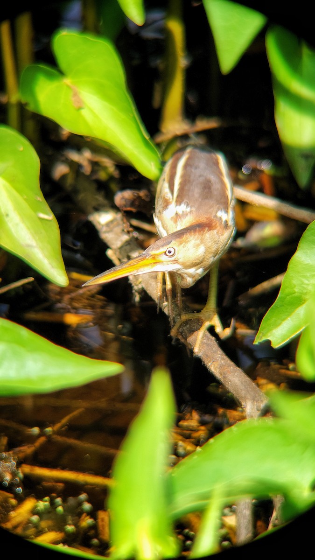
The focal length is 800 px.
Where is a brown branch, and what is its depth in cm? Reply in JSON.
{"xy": [187, 328], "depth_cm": 43.3}
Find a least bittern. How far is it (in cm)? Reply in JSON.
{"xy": [187, 232], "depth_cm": 44.4}
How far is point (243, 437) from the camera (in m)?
0.29
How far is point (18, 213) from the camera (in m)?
0.39
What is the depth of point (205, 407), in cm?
42.1
